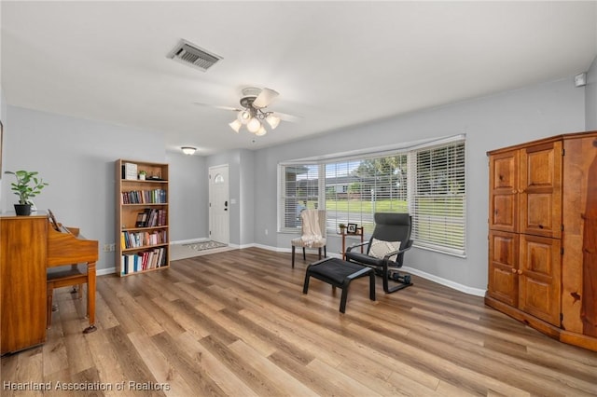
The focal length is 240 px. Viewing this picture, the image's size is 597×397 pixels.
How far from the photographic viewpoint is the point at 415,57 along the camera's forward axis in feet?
7.23

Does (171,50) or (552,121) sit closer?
(171,50)

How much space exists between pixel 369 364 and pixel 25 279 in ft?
9.19

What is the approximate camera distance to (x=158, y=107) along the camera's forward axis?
11.1ft

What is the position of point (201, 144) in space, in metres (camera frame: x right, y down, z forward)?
(-2.26, -1.24, 5.63)

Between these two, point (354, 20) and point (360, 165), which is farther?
point (360, 165)

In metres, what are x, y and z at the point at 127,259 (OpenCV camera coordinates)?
(-2.76, 0.99, 3.93)

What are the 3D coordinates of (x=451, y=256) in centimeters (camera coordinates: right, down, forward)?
(214, 81, 339)

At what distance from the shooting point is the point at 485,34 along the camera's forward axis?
1909 mm

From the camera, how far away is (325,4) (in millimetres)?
1577

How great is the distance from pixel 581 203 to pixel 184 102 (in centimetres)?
431

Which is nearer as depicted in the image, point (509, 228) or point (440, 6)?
point (440, 6)

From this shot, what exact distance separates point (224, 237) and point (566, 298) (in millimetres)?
6165

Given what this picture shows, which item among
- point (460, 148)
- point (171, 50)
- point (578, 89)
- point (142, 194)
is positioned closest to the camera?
point (171, 50)

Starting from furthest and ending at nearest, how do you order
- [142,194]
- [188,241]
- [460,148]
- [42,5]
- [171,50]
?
[188,241] → [142,194] → [460,148] → [171,50] → [42,5]

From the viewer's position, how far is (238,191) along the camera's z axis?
6.05m

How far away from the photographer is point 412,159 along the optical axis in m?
3.94

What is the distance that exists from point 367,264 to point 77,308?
3.52 m

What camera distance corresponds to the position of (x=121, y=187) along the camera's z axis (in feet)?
13.3

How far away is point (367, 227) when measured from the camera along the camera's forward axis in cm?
455

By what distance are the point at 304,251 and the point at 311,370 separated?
3143mm

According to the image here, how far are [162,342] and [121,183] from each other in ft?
9.87

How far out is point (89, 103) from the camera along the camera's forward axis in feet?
10.6
